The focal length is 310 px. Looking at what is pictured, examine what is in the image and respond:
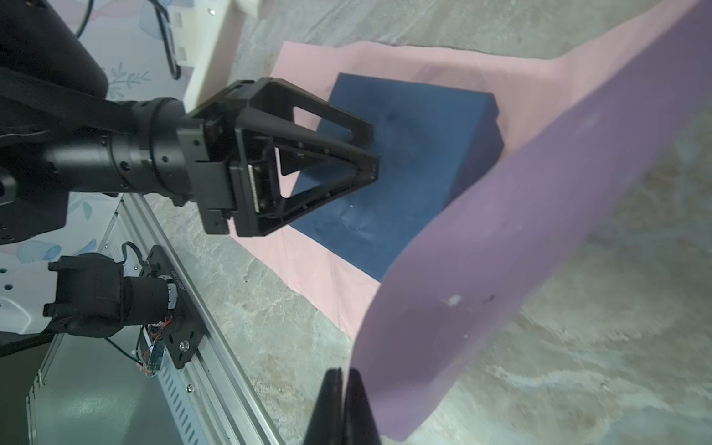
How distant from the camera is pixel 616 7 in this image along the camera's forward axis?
0.744 feet

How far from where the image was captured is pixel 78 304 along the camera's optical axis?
33.6cm

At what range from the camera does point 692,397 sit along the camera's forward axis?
180mm

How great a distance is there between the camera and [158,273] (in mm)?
479

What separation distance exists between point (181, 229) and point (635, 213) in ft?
1.77

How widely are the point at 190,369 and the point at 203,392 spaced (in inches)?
1.52

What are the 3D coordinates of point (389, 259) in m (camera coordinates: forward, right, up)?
(0.204, 0.021, -0.023)

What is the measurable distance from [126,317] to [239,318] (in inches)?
6.13

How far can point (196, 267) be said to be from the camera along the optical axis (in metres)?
0.45

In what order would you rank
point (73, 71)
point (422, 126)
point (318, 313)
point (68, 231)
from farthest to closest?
1. point (68, 231)
2. point (318, 313)
3. point (422, 126)
4. point (73, 71)

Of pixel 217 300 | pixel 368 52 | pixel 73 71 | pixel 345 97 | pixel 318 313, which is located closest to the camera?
pixel 73 71

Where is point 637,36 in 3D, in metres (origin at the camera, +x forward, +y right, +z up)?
(0.218, 0.194, 0.121)

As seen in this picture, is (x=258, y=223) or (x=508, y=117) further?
(x=508, y=117)

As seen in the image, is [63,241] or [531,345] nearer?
[531,345]

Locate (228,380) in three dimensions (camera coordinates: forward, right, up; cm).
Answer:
(37.1, -15.6, -17.9)

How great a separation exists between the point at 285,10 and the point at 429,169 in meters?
0.38

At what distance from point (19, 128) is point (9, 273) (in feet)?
0.89

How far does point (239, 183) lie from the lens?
0.518ft

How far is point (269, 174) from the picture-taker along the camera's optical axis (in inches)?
6.54

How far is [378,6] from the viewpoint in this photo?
34.5 centimetres

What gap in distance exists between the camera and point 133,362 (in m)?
0.49

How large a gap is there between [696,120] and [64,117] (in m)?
0.36

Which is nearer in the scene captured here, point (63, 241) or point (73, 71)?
point (73, 71)
